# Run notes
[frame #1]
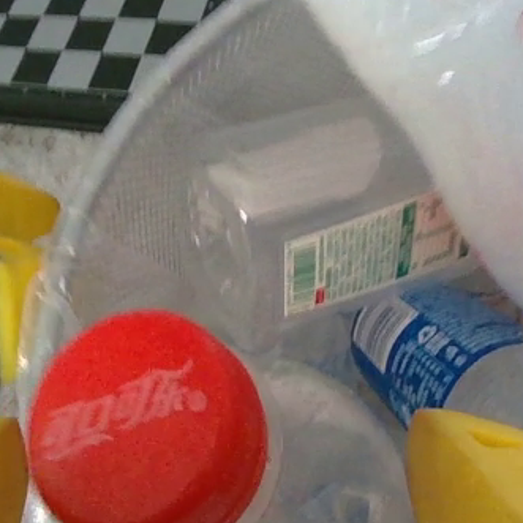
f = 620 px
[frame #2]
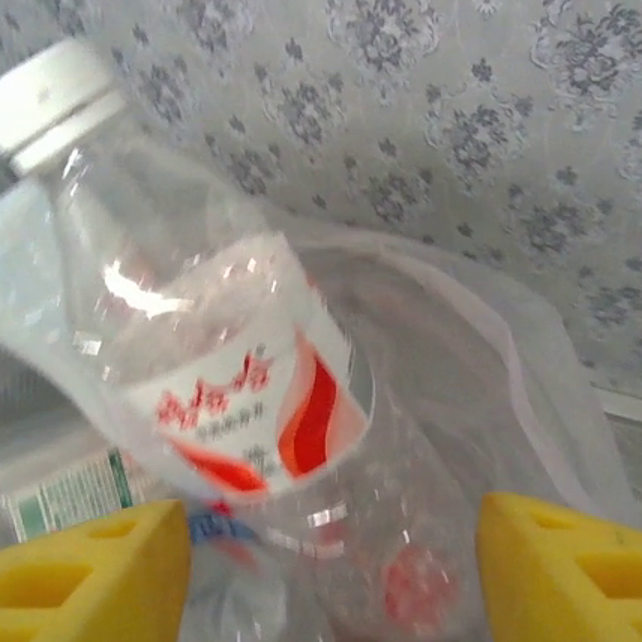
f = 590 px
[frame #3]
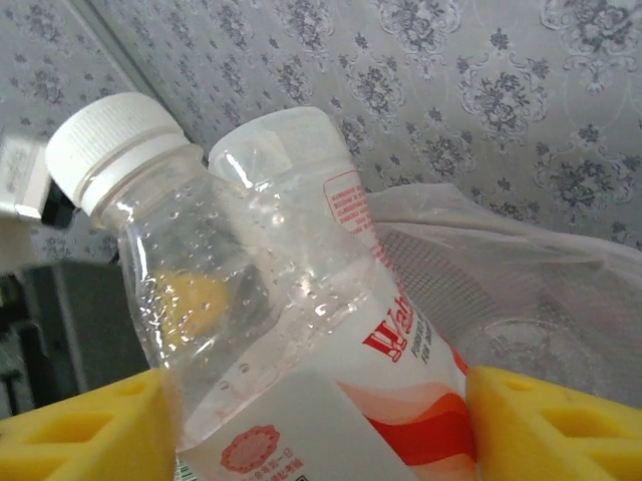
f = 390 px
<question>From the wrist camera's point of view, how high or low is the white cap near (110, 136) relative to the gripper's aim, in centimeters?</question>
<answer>5.6cm up</answer>
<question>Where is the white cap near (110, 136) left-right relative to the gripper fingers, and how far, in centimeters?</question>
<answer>4.8cm to the left</answer>
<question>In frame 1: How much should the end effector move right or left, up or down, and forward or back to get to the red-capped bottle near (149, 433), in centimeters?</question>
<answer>0.8cm to the left, 1.7cm up and 1.5cm back</answer>
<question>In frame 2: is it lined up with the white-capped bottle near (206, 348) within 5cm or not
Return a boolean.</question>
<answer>True</answer>
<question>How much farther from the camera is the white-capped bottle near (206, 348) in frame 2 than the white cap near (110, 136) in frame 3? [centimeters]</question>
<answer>5.6cm</answer>
